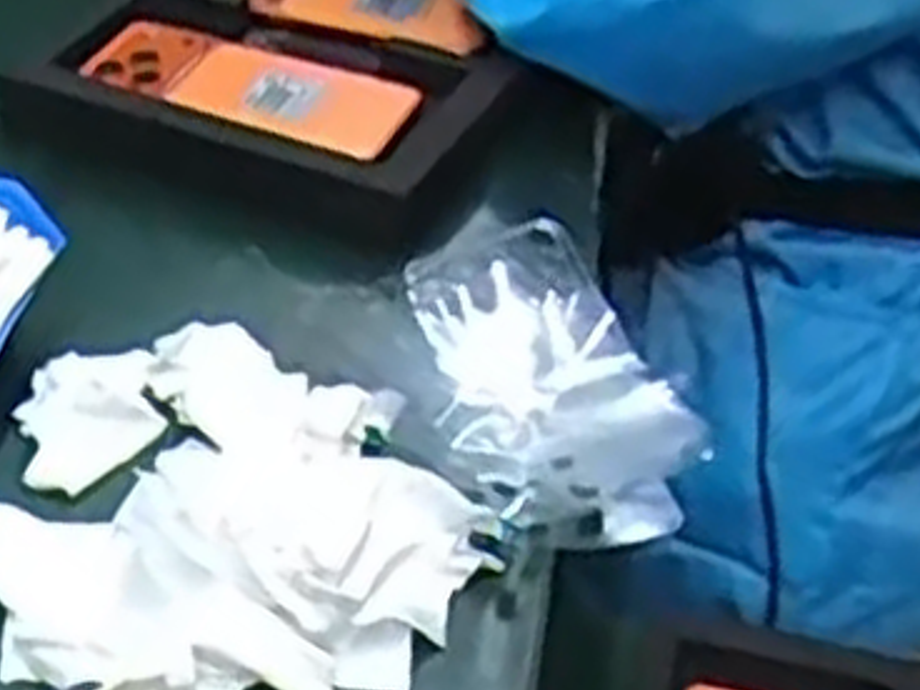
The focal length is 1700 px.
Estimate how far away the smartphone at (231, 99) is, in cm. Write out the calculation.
Edges: (102, 48), (402, 129)
Physical size across the line of sight ~ 15.5 cm
Apparent size = sqrt((402 - 102)**2 + (129 - 48)**2) = 311 px
Distance = focal length * physical size / apparent size = 1700 * 15.5 / 311 = 84.7 cm
